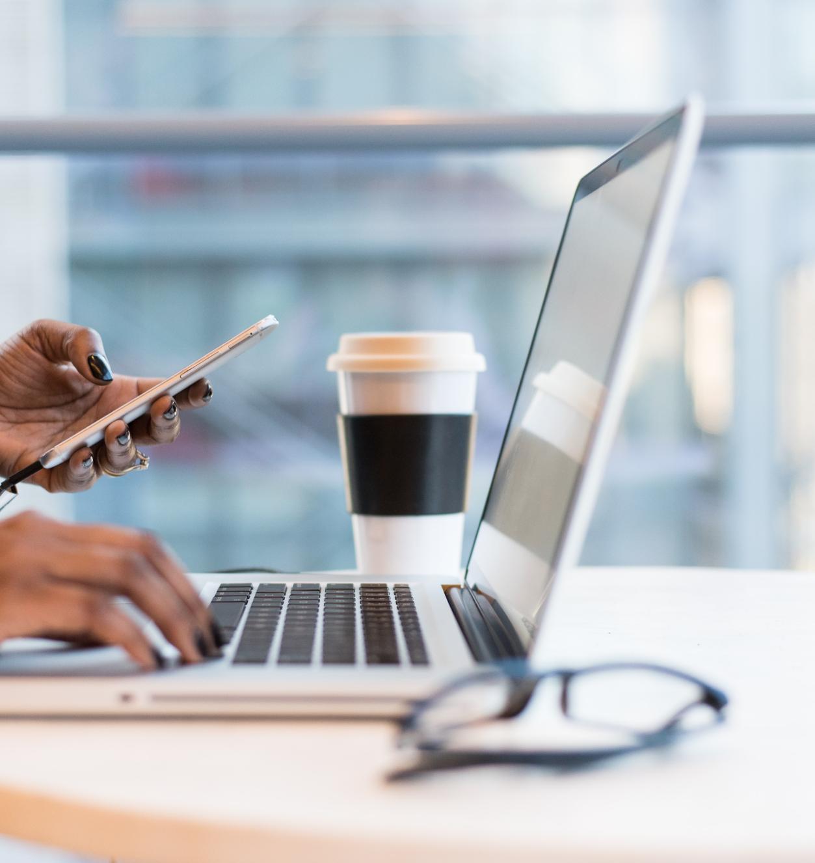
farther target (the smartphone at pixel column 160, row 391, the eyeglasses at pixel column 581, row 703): The smartphone.
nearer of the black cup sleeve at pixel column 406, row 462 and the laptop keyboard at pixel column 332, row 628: The laptop keyboard.
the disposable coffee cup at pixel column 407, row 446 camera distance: 0.887 m.
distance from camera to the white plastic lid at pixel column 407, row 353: 0.884 m.
